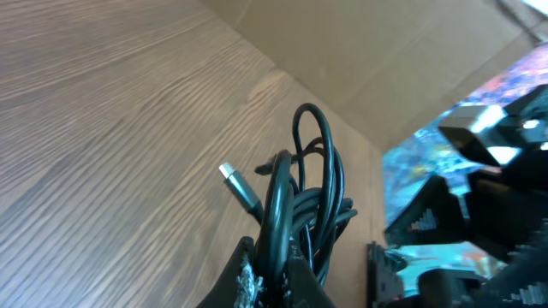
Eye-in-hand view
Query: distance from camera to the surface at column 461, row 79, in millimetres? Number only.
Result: 707
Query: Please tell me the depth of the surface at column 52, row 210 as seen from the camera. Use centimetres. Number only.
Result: 29.0
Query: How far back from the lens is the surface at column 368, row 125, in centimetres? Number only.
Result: 84.8
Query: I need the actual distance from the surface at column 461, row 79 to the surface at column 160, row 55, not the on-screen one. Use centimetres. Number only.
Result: 72.0
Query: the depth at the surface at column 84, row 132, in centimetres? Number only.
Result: 35.9
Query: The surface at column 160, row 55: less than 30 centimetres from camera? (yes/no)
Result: no
